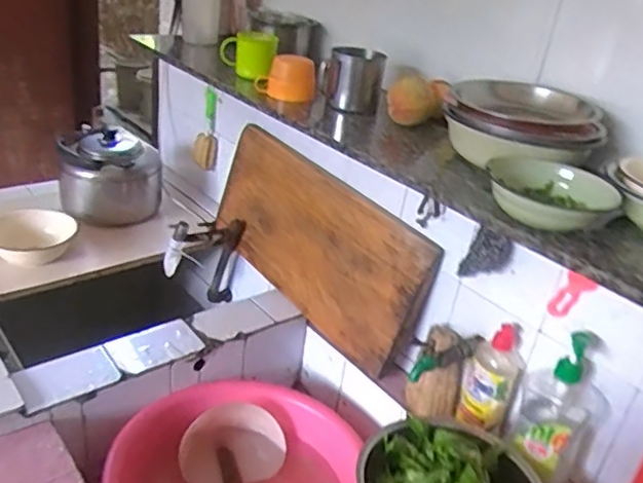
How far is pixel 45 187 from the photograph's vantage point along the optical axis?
1.423 metres

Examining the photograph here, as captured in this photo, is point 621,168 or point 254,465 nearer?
point 621,168

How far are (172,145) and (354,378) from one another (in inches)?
33.12

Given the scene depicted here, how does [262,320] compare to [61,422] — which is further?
[262,320]

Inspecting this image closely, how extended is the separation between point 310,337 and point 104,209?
1.844 ft

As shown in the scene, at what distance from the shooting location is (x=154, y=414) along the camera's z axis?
1000mm

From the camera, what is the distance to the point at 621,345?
804 mm

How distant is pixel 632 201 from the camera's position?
0.689 metres

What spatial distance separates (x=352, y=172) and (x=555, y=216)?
0.564 metres

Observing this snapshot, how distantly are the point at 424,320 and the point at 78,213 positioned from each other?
0.831 metres

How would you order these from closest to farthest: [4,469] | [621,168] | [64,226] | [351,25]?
[621,168] → [4,469] → [64,226] → [351,25]

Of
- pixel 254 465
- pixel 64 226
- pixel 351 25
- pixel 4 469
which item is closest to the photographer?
pixel 4 469

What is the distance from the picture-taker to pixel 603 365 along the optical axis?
32.45 inches

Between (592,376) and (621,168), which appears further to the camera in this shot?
(592,376)

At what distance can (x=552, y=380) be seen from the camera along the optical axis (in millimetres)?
849

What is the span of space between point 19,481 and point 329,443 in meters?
0.527

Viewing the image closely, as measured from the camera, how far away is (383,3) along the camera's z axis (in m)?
1.673

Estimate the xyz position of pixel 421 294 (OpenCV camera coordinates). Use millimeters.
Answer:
(166, 88, 999)

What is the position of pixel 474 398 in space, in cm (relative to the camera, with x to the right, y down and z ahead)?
(23.6, 24.3, 93.3)

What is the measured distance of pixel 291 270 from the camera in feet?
3.975

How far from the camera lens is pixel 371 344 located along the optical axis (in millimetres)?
1047

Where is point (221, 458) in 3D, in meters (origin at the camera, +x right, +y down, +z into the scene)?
(-0.171, 0.371, 1.028)

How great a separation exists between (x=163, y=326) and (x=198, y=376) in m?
0.112
